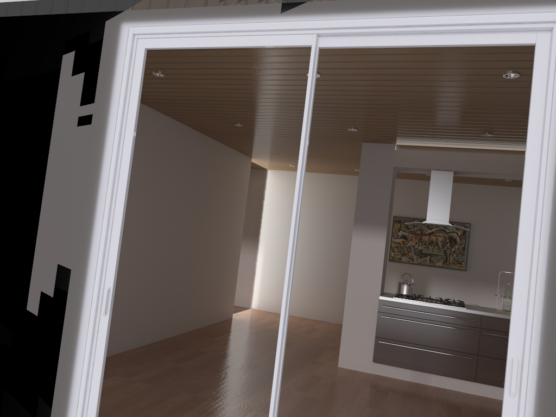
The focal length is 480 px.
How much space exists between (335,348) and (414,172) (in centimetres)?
264

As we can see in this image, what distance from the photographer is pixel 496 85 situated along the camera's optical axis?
3.40 m

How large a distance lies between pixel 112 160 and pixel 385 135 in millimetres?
3353

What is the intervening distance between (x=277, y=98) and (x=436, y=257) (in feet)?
16.6

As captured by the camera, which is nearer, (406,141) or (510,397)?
(510,397)

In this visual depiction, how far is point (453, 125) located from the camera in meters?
4.58

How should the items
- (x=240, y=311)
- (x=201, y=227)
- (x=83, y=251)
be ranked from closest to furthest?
(x=83, y=251) → (x=201, y=227) → (x=240, y=311)

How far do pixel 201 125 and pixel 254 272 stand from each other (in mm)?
4042

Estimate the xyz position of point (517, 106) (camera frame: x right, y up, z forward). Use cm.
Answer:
(189, 81, 380)

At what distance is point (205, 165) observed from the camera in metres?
6.65

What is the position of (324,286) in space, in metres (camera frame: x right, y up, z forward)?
(0.85, -1.44, 8.81)

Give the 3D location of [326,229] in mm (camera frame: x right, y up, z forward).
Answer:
(888, -396, 8900)

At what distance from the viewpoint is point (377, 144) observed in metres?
5.79

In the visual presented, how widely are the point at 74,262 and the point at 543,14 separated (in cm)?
275

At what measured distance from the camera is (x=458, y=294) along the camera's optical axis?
808 cm

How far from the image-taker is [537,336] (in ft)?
6.71

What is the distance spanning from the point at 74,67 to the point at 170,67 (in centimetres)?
99

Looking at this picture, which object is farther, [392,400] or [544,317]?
[392,400]

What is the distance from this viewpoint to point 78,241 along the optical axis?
9.33ft

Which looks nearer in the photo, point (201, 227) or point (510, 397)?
point (510, 397)

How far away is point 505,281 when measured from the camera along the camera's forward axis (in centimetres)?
786

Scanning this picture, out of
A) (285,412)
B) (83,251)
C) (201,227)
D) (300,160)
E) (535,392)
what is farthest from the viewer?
(201,227)

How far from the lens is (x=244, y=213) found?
809 centimetres
